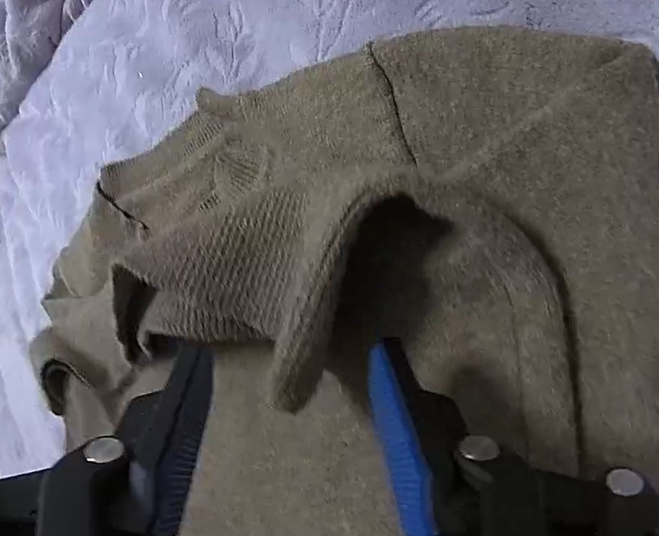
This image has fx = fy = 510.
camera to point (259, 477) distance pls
It's roughly 204 millimeters from the lens.
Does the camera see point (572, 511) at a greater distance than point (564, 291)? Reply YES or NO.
NO
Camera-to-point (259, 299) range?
170 millimeters, roughly.
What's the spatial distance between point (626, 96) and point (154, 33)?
Approximately 292 millimeters.
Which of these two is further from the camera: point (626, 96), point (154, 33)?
That's point (154, 33).
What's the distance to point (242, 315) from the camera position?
The camera is 175 millimeters from point (242, 315).
